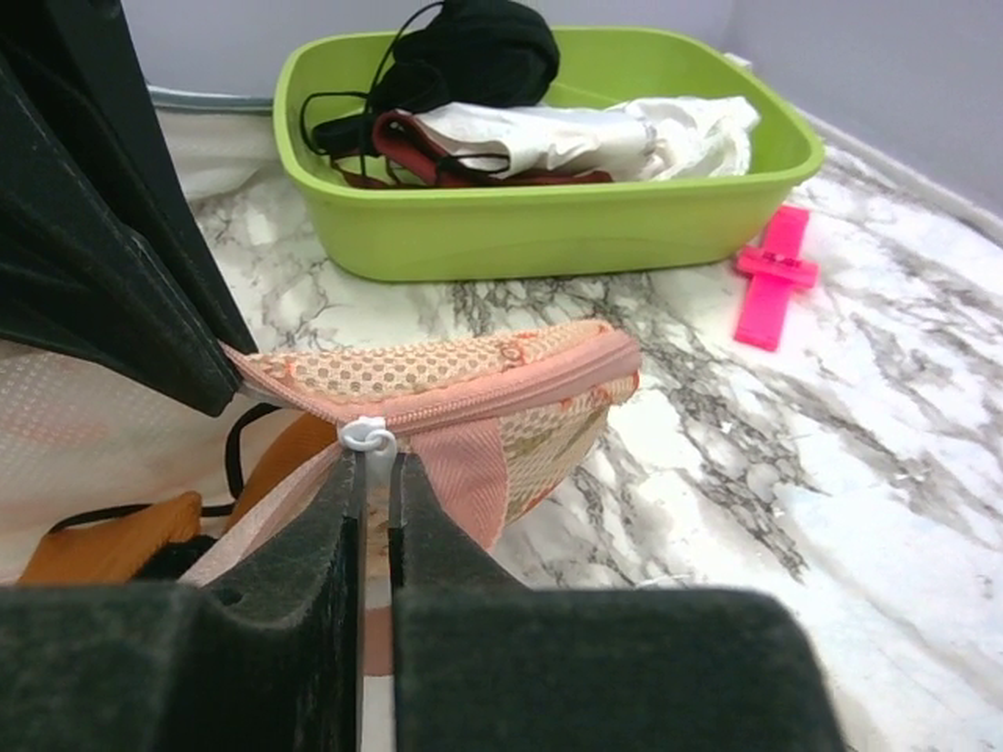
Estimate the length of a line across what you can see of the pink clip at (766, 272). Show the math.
Actual span ≈ 4.2 cm
Opposite edges: (738, 256), (795, 289)
Span in the image = √((795 - 738)² + (289 - 256)²) = 66 px
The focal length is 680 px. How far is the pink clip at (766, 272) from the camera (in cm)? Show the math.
Depth = focal length × actual span / span in the image = 680 × 4.2 / 66 = 43.3 cm
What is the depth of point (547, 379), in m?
0.156
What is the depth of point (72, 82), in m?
0.112
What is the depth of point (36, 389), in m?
0.154
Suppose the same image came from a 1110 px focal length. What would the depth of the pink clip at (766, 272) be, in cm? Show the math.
Depth = focal length × actual span / span in the image = 1110 × 4.2 / 66 = 70.6 cm
